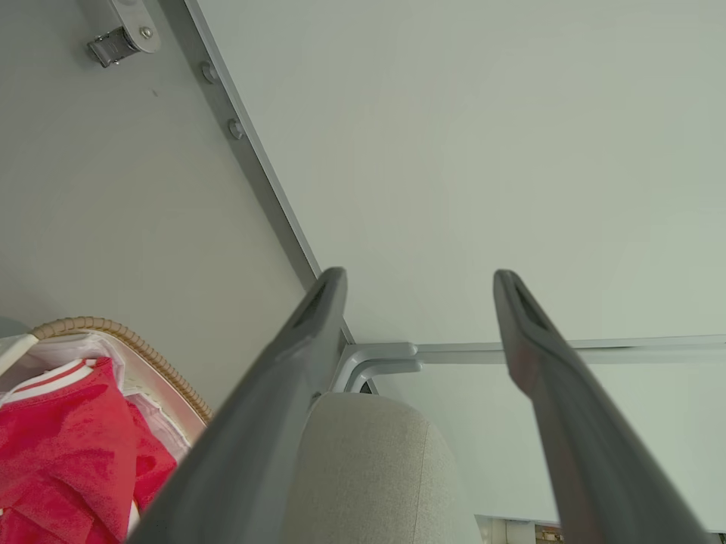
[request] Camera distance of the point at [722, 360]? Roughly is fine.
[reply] about 0.66 metres
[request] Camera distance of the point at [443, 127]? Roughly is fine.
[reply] about 0.60 metres
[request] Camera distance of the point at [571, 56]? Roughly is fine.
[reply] about 0.49 metres
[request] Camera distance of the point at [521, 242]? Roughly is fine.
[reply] about 0.67 metres
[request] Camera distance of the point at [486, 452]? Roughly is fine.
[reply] about 1.11 metres
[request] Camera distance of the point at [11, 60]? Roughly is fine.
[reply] about 0.45 metres
